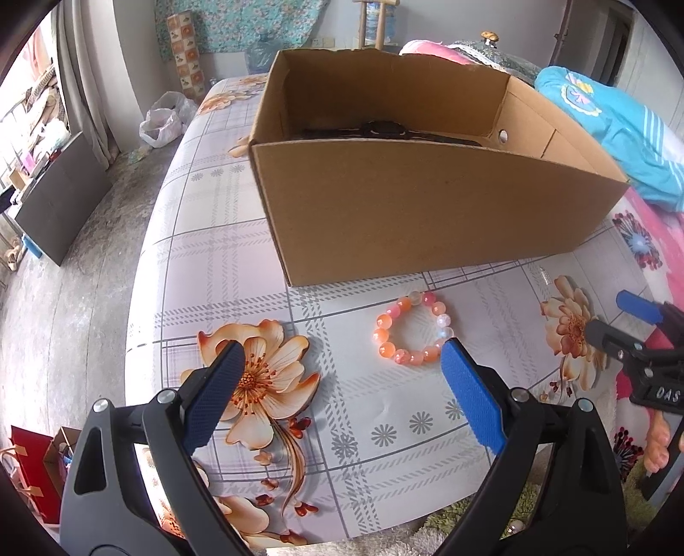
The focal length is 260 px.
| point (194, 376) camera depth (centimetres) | 7.8 |
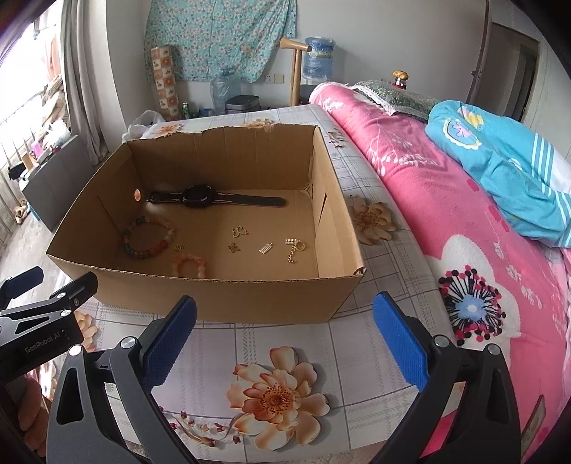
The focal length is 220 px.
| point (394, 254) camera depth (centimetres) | 25.2 |
